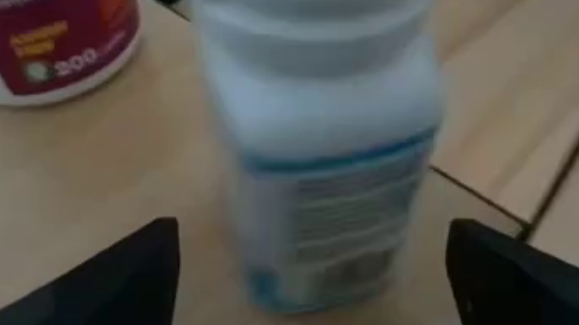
Input: Q: how far are the fingertips from the upright white bottle located at (319,82)? No need to be exact.
Output: 0.04 m.
